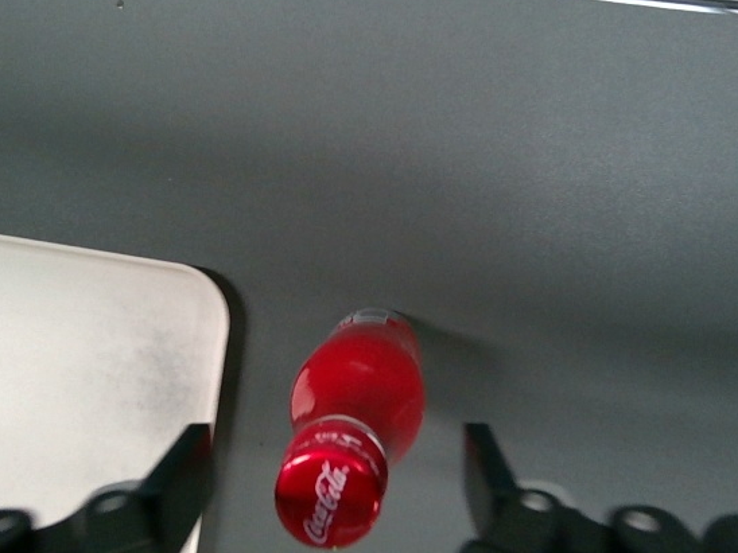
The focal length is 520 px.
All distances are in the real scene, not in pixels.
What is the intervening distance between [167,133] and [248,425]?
17.8 cm

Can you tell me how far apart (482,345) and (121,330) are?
0.210 metres

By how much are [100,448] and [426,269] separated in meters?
0.219

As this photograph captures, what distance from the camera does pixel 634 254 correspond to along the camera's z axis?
0.293 m

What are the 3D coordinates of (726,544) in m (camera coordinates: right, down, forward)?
(0.082, 0.061, 0.120)

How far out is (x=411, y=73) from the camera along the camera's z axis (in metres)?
0.294

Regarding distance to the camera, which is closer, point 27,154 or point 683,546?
point 683,546

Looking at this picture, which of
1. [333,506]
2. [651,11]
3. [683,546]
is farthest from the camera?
[651,11]

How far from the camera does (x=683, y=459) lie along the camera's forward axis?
0.295 metres

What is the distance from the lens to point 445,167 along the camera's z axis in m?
0.295

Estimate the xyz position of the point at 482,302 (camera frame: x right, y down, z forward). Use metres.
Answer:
(0.065, 0.014, 0.296)

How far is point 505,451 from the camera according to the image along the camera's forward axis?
0.979 ft

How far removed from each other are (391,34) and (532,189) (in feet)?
0.395

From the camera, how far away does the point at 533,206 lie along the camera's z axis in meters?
0.294

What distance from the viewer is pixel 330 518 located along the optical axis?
4.59 inches

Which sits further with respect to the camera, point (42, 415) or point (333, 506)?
point (42, 415)

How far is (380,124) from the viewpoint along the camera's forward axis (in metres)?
0.296

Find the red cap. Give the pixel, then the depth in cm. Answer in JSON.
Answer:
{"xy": [331, 494], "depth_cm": 11.4}
